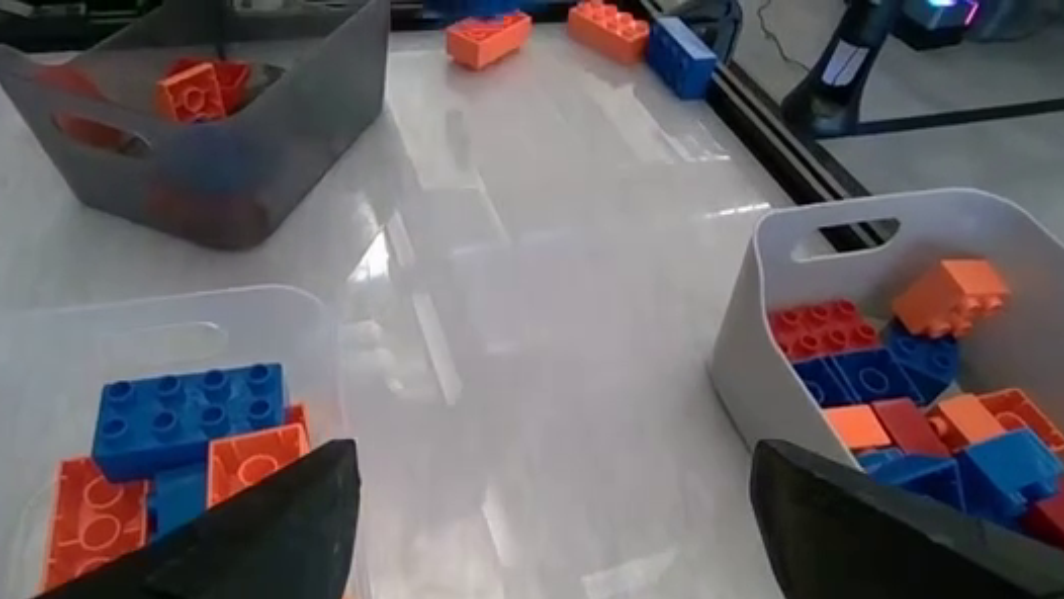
Operator: Give your best guess for how wide the orange block @ (957, 294) is. (in millimetres)
Robot: Width-wise, the orange block @ (957, 294) comes in at 30 millimetres.
